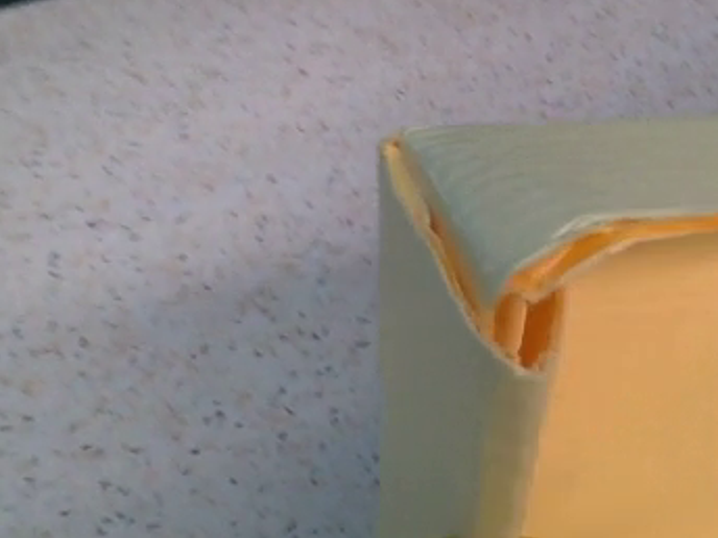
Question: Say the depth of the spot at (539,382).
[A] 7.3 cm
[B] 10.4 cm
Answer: [A]

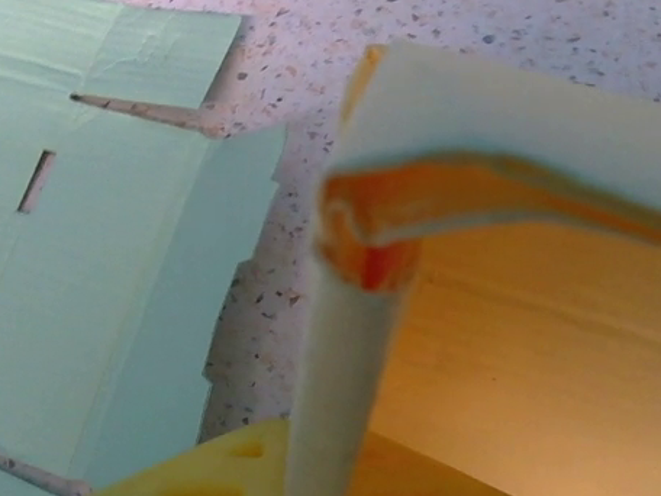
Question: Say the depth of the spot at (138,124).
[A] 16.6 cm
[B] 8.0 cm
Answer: [A]

